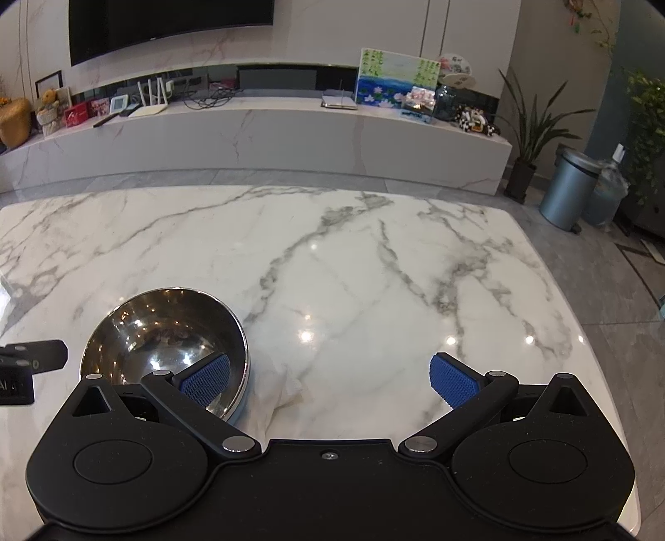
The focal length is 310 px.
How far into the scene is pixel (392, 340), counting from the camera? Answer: 29.5 centimeters from the camera.
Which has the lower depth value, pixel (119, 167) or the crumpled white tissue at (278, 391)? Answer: That would be the crumpled white tissue at (278, 391).
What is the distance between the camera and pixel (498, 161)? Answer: Somewhere near 130.6 centimeters.
